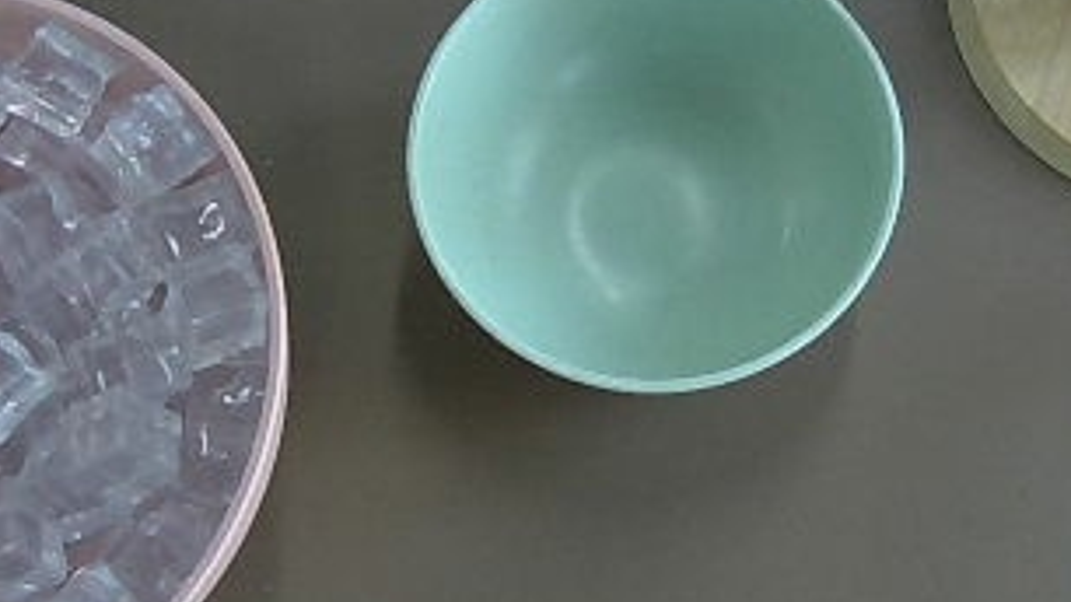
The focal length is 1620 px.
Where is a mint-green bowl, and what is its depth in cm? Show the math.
Position in the image: (656, 120)
Endpoints: (411, 159), (901, 159)
Size in pixels = 901 - 411 = 490 px
Actual size ≈ 13.3 cm
Distance = focal length · actual size / size in pixels = 1620 · 13.3 / 490 = 44.0 cm
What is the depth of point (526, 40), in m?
0.465
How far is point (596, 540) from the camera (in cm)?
46.8
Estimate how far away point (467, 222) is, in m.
0.455
